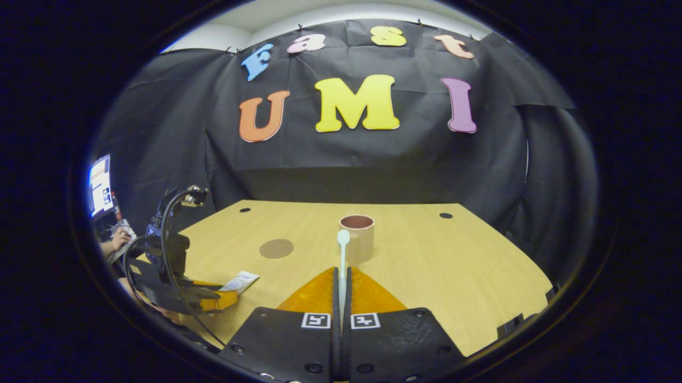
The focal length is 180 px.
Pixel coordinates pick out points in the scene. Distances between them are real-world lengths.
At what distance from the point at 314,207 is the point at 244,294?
1.606 ft

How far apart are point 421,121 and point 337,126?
355 mm

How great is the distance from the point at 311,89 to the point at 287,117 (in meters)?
0.199

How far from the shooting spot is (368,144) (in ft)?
2.147

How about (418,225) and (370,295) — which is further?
(418,225)

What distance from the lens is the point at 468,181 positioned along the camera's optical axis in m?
0.591

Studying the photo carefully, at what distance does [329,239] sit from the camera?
1.444 feet

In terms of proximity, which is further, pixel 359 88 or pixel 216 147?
pixel 216 147

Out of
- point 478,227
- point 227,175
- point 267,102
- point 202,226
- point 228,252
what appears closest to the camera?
point 228,252

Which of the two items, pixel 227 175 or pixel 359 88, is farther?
pixel 227 175

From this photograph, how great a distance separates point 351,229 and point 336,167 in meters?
0.452

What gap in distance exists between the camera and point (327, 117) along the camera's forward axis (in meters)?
0.674

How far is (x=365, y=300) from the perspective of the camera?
0.086 meters

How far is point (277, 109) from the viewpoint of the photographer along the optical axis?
70.9 cm

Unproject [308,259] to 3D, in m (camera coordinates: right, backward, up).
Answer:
(-0.078, -0.353, -0.162)

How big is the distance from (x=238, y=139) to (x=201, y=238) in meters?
0.658

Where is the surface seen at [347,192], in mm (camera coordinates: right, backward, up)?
(19, -738, 17)

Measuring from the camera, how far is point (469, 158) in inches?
21.90

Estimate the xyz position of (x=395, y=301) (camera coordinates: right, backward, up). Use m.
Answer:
(0.032, -0.083, -0.073)

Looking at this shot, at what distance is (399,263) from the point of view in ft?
1.060

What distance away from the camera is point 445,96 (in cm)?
49.8

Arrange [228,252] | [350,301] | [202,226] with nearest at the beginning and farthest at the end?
[350,301]
[228,252]
[202,226]

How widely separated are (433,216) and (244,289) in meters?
0.591
